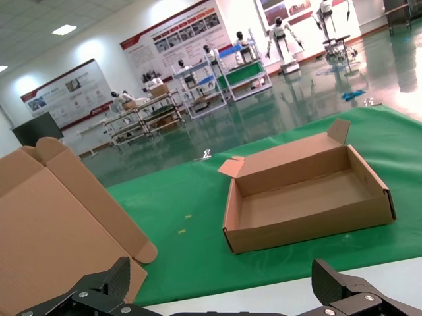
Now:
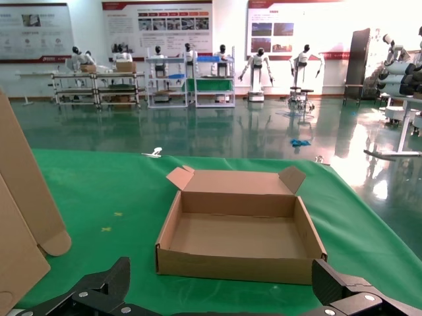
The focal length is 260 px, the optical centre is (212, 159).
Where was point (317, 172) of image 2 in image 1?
[369, 116]
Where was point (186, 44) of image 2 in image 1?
[205, 46]
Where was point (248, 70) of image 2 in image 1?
[273, 44]
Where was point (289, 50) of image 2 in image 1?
[307, 6]
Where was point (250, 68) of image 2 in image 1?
[274, 42]
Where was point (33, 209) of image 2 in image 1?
[119, 230]
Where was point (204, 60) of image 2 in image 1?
[226, 54]
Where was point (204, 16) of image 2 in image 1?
[211, 12]
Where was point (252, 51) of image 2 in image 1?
[269, 24]
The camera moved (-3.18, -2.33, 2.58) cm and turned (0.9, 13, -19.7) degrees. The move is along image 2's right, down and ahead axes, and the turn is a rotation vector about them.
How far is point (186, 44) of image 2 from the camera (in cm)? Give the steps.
In image 1: (205, 46)
Lens distortion: small
Without the rotation = (205, 46) rotated by (-0.9, -13, 19.7) degrees = (185, 43)
Disparity in x = 185 − 186 = -1 px, too small to triangulate
Depth by eye ≈ 546.7 cm
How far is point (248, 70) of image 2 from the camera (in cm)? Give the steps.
In image 1: (273, 44)
Lens distortion: small
Without the rotation = (273, 44) rotated by (-0.9, -13, 19.7) degrees = (246, 70)
Disparity in x = 246 − 248 = -2 px, too small to triangulate
Depth by eye ≈ 576.2 cm
